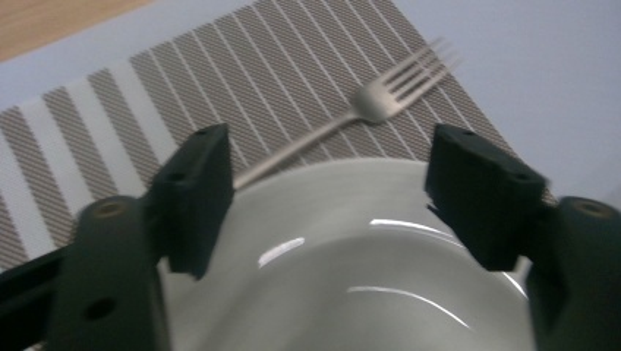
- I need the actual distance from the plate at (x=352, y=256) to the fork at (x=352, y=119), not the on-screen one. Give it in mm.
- 72mm.
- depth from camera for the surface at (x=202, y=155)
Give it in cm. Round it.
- 8cm.
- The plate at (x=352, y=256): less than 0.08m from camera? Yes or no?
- No.
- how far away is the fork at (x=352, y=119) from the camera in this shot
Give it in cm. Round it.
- 17cm.
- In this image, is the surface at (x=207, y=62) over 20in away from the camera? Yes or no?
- No.
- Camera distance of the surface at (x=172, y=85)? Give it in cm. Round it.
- 16cm.
